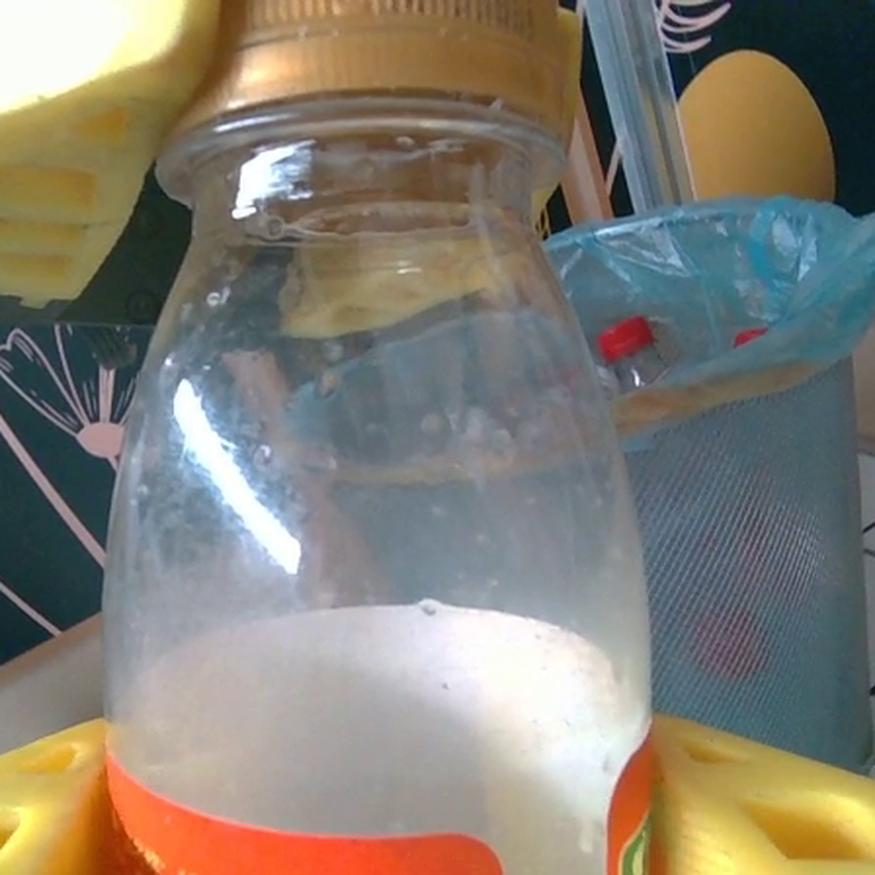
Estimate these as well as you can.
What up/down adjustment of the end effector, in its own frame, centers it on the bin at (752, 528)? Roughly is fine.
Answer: 7 cm down.
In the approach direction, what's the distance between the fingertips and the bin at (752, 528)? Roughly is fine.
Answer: 17 cm.
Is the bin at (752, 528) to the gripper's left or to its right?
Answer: Right.
